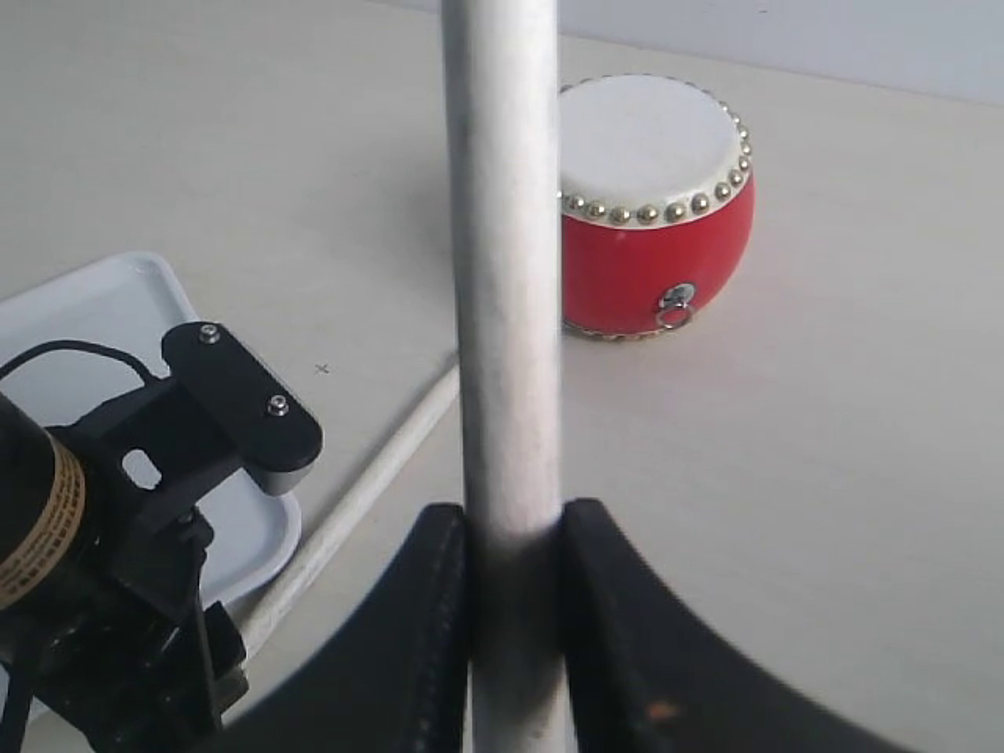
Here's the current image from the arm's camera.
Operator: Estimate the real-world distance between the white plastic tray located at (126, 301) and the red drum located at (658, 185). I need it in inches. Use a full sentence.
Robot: The actual distance between the white plastic tray located at (126, 301) and the red drum located at (658, 185) is close to 13.2 inches.
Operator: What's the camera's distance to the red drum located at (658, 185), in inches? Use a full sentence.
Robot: From the viewpoint of this photo, the red drum located at (658, 185) is 14.9 inches away.
